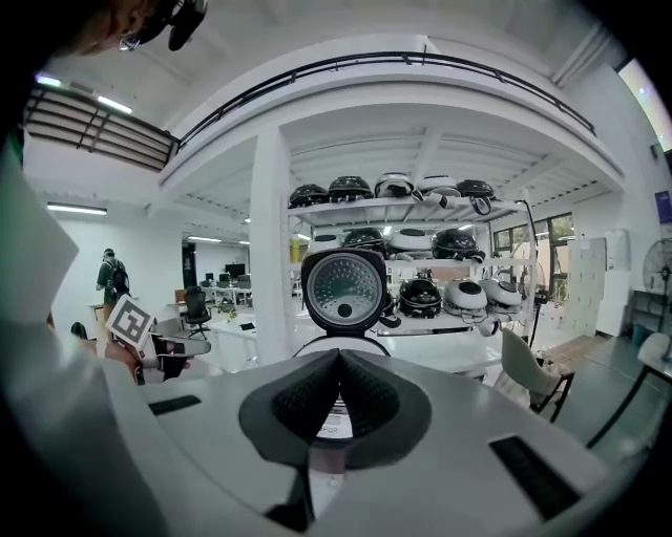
how far apart point (340, 242) and point (226, 248)
Report lengths in metres.
=> approx. 6.03 m
I want to know how far the raised lid seen at (342, 290) is from the camera. Report lengths in metres.
=> approx. 0.50 m
Give me the depth of point (340, 242). Report lengths in metres.
=> approx. 1.21 m
what is distance of point (471, 362) to the camera
Report lengths in metres.
=> approx. 0.97 m
Nearer to camera: point (250, 345), or point (434, 170)?
=> point (434, 170)
Q: distance between point (250, 345) and the raised lid seen at (342, 290) (metres)?
=> approx. 2.77 m
Estimate how far from the lens point (226, 248) is. Report lengths in metres.
=> approx. 5.30 m
Compute the depth of point (475, 323) in camera coordinates. Report lengths in metres.
=> approx. 0.89 m
